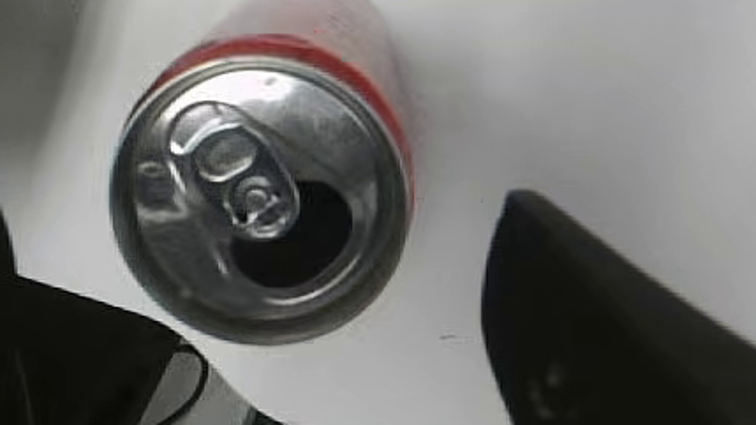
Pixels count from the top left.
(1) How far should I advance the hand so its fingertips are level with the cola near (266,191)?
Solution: Estimated 3.0 cm.
